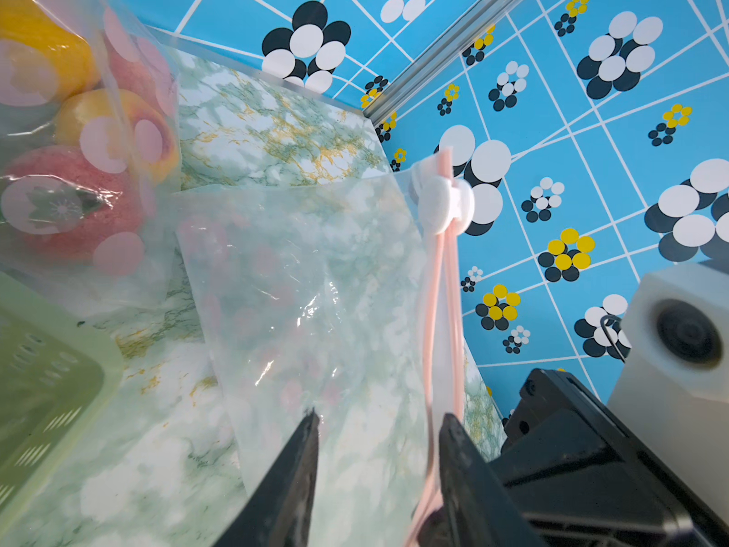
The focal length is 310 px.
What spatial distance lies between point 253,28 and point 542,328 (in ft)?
2.269

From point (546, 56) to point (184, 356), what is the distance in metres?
0.687

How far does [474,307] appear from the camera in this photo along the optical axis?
0.684 m

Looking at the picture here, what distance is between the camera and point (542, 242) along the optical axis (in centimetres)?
58.1

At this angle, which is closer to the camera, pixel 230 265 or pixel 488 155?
pixel 230 265

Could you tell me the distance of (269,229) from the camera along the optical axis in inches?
14.31

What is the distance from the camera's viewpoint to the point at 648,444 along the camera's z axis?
5.01 inches

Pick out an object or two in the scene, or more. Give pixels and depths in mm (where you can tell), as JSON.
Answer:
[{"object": "bag", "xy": [310, 293], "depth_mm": 378}, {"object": "slider", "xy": [442, 203]}]

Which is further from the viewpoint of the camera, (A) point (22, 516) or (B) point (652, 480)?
(A) point (22, 516)

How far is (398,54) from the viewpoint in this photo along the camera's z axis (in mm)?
577

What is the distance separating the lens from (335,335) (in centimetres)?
38.6

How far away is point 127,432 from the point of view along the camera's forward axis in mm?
217

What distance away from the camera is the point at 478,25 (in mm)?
547

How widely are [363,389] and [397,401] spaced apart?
67 mm

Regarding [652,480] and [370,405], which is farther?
[370,405]

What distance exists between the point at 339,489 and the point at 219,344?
181mm

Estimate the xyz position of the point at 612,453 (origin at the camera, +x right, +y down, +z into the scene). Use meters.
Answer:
(0.100, 0.068, 0.124)

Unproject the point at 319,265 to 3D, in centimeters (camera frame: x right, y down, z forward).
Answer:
(-5.8, -1.0, 40.7)
